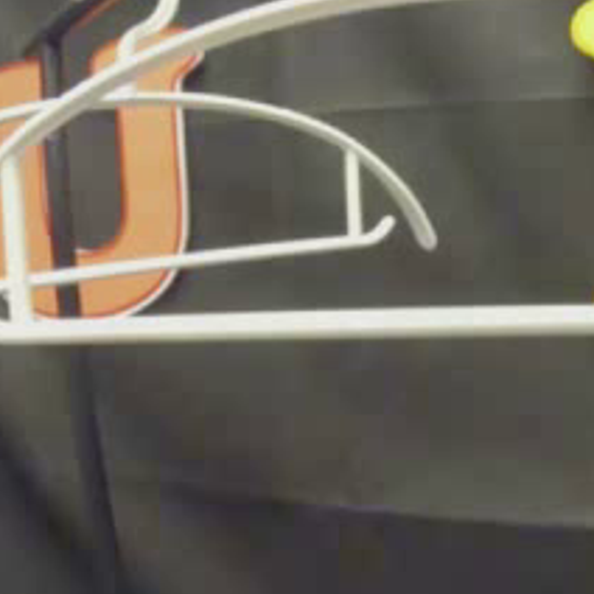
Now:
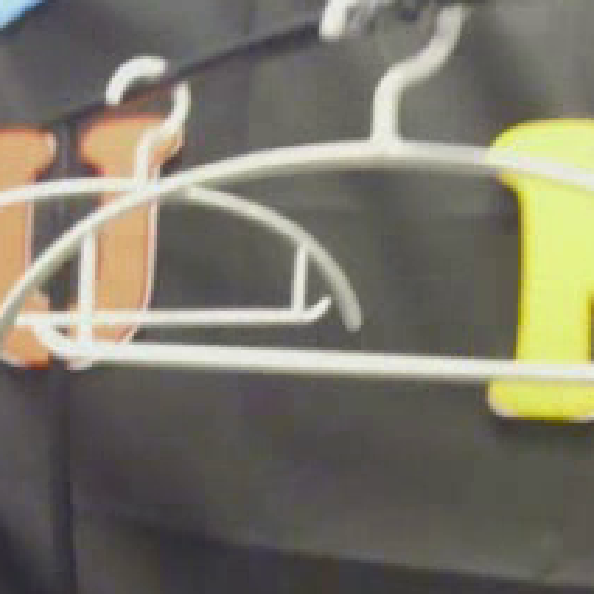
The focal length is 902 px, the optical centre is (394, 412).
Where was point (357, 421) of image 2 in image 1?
[442, 357]
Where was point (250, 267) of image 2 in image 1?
[296, 184]
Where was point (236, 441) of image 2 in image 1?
[308, 391]
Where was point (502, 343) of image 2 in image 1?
out of view
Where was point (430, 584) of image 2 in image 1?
[548, 543]
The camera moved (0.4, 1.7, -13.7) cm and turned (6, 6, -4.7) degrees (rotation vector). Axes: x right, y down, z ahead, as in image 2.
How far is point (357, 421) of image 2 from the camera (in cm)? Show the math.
In image 1: (442, 357)
Lens distortion: too large to triangulate
Depth ≈ 85.7 cm
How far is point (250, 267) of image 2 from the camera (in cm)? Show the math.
In image 1: (296, 184)
Lens distortion: too large to triangulate
Depth ≈ 88.3 cm
